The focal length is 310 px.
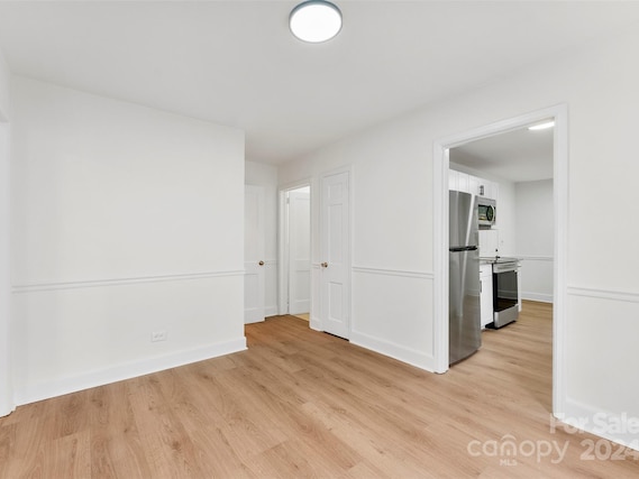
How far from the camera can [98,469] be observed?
165cm

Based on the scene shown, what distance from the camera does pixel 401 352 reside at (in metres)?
3.25

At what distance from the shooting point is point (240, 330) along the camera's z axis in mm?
3512

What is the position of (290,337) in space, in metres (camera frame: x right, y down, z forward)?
(-0.39, 1.26, 4.02)

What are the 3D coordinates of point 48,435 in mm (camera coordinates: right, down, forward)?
(-1734, 1257, 1922)

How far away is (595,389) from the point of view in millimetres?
2104

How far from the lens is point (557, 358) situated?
225 cm

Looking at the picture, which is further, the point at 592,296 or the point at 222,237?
the point at 222,237

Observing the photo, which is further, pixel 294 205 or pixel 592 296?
pixel 294 205

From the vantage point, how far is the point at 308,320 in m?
4.91

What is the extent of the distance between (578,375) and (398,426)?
126 cm

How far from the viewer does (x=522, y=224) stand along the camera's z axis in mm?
6744

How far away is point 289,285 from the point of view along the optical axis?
5.24 meters

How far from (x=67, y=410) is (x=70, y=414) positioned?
0.08m

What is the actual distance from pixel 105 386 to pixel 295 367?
5.46 feet

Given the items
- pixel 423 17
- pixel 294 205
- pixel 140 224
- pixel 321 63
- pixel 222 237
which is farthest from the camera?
pixel 294 205

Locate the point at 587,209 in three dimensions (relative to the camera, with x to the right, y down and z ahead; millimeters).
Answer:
(1742, -197, 2114)

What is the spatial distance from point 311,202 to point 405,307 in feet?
6.53

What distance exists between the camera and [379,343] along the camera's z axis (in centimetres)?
349

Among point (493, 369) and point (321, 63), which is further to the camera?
point (493, 369)

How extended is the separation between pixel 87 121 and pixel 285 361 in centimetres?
286

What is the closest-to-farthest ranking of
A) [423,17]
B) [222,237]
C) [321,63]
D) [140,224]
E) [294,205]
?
[423,17] < [321,63] < [140,224] < [222,237] < [294,205]

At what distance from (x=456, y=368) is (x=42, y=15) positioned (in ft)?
13.4
